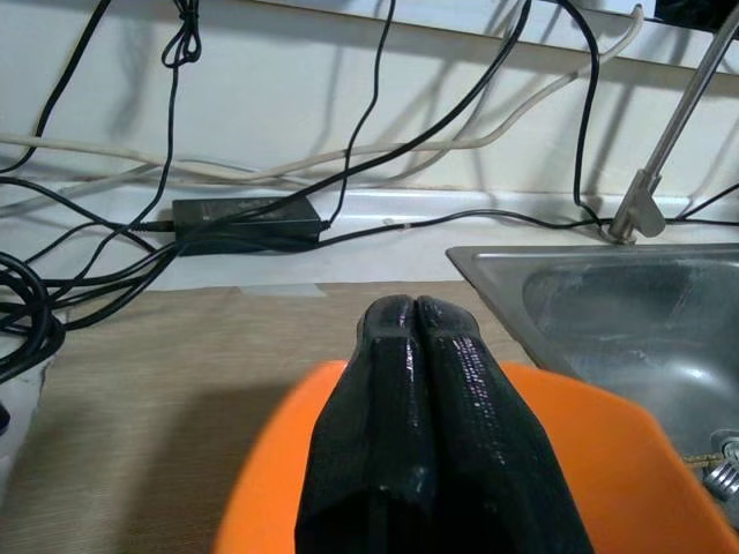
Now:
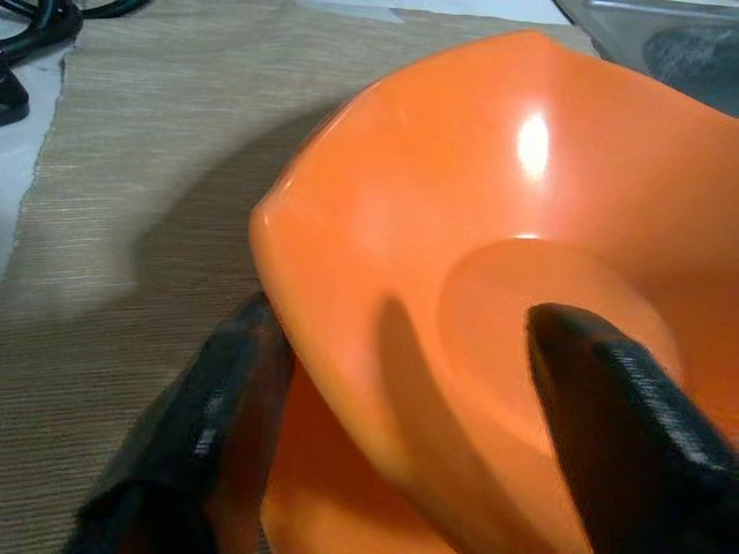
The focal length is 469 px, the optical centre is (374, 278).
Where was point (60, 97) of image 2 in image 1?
[36, 409]
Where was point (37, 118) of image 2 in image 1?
[15, 431]
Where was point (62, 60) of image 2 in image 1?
[44, 371]
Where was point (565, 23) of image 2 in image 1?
[458, 279]
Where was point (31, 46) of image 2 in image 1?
[20, 367]
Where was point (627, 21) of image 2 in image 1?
[507, 268]
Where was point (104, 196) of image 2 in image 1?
[64, 508]
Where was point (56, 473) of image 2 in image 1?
out of view
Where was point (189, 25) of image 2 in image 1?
[152, 323]
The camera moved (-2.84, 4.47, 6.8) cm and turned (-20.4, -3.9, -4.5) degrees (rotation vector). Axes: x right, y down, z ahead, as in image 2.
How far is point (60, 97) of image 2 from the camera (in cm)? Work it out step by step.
Match in image 1: (36, 409)
Lens distortion: small
Without the rotation = (36, 409) rotated by (20.4, 3.9, 4.5) degrees = (87, 213)
Shift in y = 213 − 97 = 116 px
Pixels from centre = 213 − 278 = -65 px
Depth = (focal length × move down − pixels from centre × move ahead) / shift = (469 × 4.47 − (-65) × 6.8) / 116 = (2096.43 − (-442)) / 116 = 2538.43 / 116 = 21.9 cm
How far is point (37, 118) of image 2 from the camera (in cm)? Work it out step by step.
Match in image 1: (15, 431)
Lens distortion: small
Without the rotation = (15, 431) rotated by (20.4, 3.9, 4.5) degrees = (72, 231)
Shift in y = 231 − 118 = 113 px
Pixels from centre = 231 − 278 = -47 px
Depth = (focal length × move down − pixels from centre × move ahead) / shift = (469 × 4.47 − (-47) × 6.8) / 113 = (2096.43 − (-319.6)) / 113 = 2416.03 / 113 = 21.4 cm
